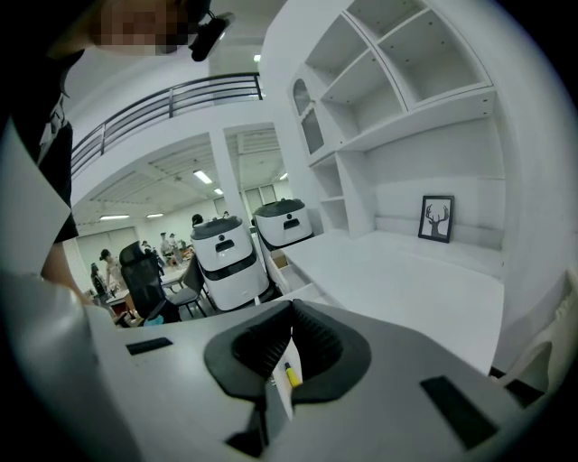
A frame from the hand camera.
From where the picture was taken, the point at x=386, y=133 is about 0.46 metres away.
By my estimate, the point at x=398, y=298 is 0.31 metres from the camera.
The point at x=209, y=250 appears at a camera distance of 1.09 metres.
